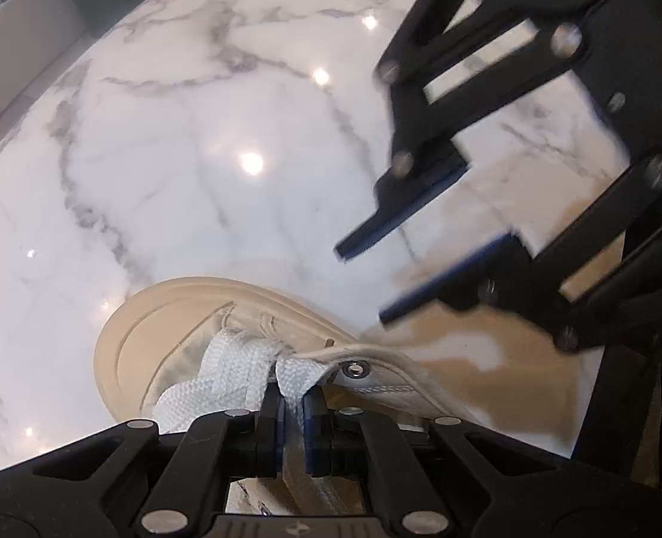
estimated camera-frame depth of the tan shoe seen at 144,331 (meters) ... 0.192
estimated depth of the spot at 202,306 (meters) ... 0.201
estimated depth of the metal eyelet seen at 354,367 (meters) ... 0.161
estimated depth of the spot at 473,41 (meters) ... 0.107
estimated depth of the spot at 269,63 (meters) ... 0.367
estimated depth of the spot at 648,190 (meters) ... 0.087
